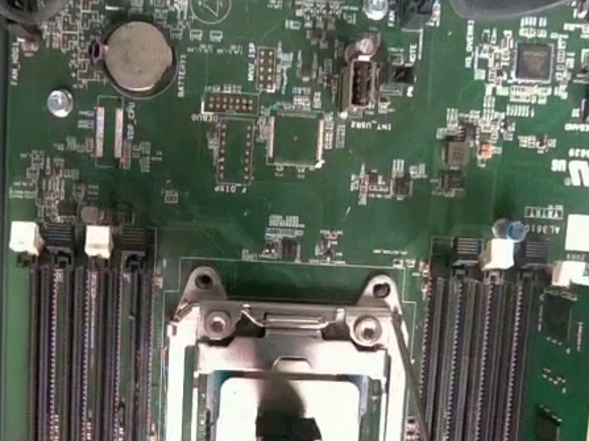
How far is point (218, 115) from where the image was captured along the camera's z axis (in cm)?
16.3

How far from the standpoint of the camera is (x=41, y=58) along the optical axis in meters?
0.156

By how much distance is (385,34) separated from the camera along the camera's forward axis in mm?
169

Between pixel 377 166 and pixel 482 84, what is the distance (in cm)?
4.3

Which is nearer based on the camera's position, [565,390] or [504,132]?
[565,390]

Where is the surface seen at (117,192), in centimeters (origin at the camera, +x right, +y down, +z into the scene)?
(-5.5, -0.9, 16.0)

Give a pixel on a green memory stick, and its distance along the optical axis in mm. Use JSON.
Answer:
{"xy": [567, 379], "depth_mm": 154}

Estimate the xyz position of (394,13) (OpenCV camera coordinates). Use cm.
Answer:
(3.1, -6.5, 16.9)

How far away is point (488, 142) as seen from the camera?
0.172m

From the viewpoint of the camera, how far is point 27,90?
15.6 cm

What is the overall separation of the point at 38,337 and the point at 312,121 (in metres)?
0.110

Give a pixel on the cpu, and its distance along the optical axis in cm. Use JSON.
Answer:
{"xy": [232, 407], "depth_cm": 15.8}

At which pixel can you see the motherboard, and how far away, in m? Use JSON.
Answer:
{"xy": [270, 141], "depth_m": 0.165}

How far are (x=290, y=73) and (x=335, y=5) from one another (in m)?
0.025

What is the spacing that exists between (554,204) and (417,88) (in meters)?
0.059

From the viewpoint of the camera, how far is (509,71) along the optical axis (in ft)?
0.570

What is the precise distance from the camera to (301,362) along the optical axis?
16.2cm

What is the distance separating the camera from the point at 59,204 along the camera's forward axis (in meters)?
0.158
